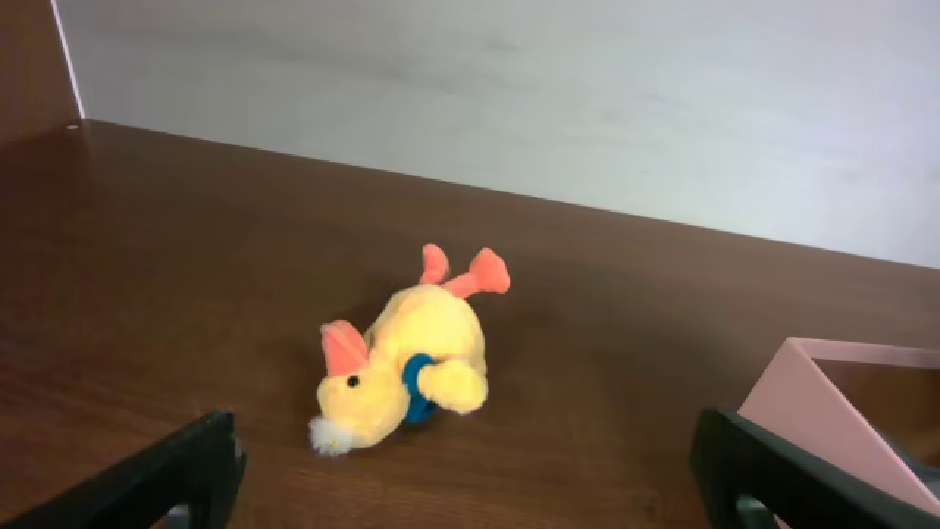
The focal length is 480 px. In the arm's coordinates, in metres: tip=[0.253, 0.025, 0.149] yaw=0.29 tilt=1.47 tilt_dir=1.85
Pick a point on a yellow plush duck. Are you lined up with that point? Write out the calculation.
Yellow plush duck: pixel (406, 369)
Where the gripper would land if it went straight down: below the image
Gap right in the image ≈ -0.020 m
Gap up in the image ≈ 0.133 m
Image right, in the arm's axes = (cos(yaw), sin(yaw)) = (cos(0.29), sin(0.29)) = (0.958, 0.286)
Image up, in the arm's axes = (-sin(yaw), cos(yaw)) = (-0.286, 0.958)
Move = gap right × image right + gap up × image up = -0.020 × (0.958, 0.286) + 0.133 × (-0.286, 0.958) = (-0.057, 0.122) m
Goal = tip + move = (0.253, 0.025) + (-0.057, 0.122) = (0.196, 0.147) m
Length of the move = √((-0.057)² + 0.122²) = 0.135 m
Lined up (within 0.02 m)? 0.135 ≥ 0.02, so no
